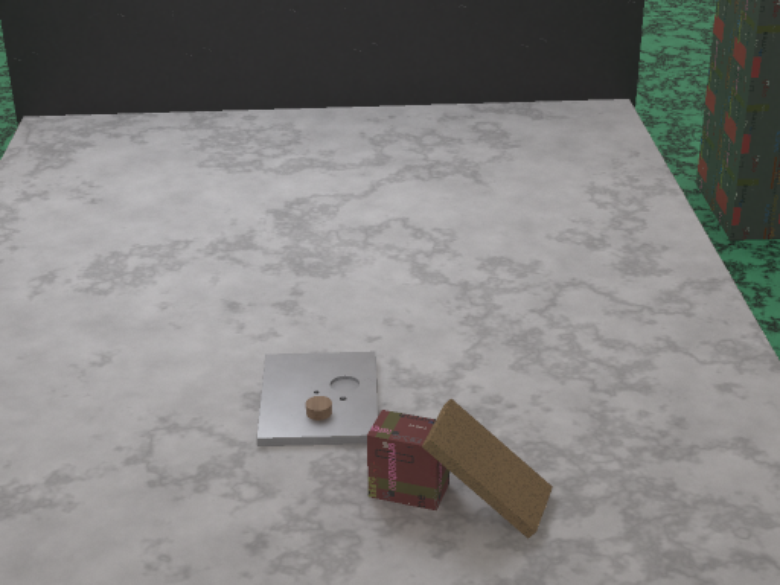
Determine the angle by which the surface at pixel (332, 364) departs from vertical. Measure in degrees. 90°
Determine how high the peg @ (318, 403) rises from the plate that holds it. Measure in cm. 1 centimetre
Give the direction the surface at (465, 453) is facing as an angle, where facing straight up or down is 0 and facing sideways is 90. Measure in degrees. 38°
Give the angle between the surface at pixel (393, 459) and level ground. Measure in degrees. 90°
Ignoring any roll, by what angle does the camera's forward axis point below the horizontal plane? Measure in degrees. 29°
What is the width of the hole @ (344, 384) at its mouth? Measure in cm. 3 centimetres
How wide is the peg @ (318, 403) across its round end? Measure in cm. 3 centimetres
